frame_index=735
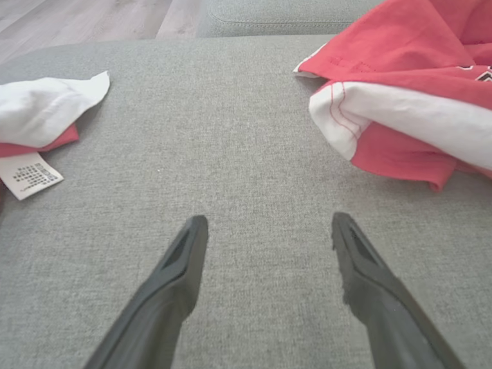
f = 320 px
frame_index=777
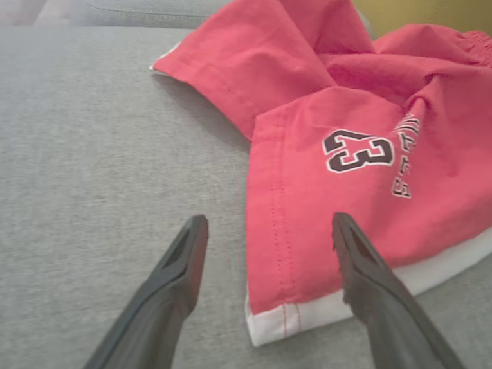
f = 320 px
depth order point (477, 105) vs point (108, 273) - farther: Point (477, 105).
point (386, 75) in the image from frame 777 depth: 20.2 centimeters.
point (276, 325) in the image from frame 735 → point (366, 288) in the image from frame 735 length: 6.5 centimeters.
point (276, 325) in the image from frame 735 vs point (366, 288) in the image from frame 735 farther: Point (276, 325) in the image from frame 735.
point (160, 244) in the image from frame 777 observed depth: 14.5 centimeters.
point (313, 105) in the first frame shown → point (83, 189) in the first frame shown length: 13.5 centimeters.
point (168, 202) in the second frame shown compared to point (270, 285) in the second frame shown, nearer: Point (270, 285) in the second frame shown.
